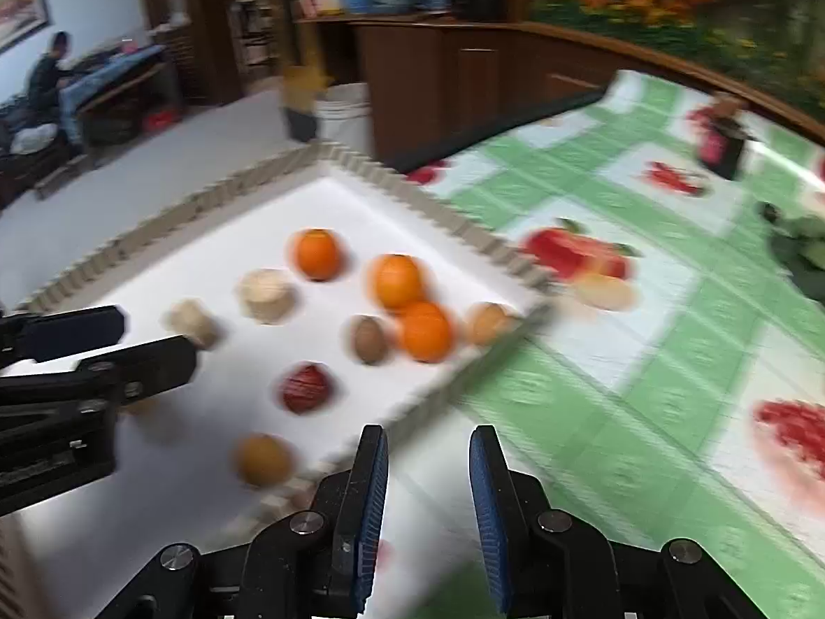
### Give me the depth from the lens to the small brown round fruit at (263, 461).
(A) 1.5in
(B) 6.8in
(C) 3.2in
(B) 6.8in

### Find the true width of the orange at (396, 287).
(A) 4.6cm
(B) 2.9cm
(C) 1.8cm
(B) 2.9cm

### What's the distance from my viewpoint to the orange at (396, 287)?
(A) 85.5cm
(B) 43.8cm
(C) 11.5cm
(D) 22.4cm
(D) 22.4cm

